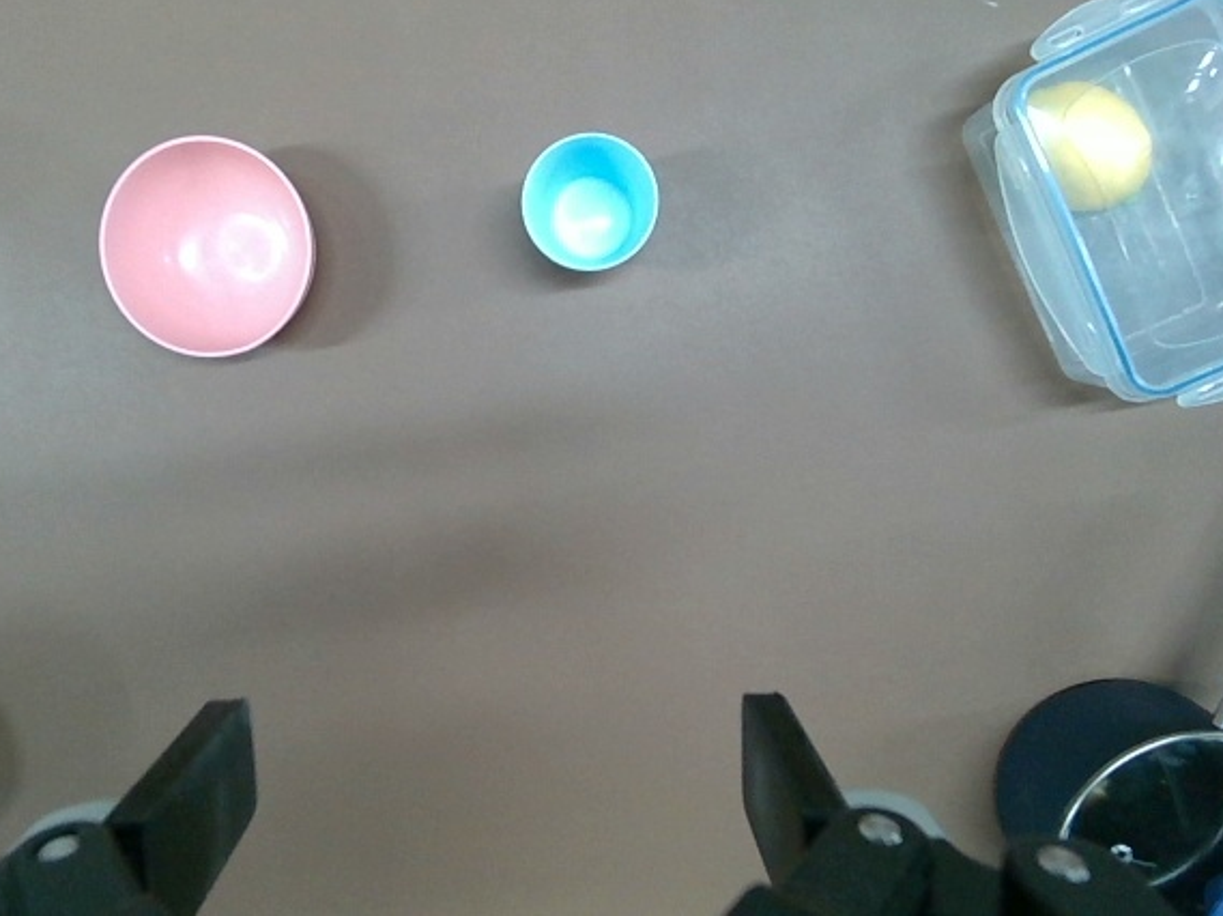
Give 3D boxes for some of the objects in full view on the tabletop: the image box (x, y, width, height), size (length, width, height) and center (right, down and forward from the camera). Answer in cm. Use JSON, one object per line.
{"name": "light blue cup", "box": [522, 133, 138, 138], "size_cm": [8.0, 8.0, 3.3], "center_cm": [-1.3, -16.1, 51.9]}
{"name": "pink bowl", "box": [101, 135, 213, 222], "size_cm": [13.0, 12.6, 5.0], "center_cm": [-25.4, -13.4, 51.3]}

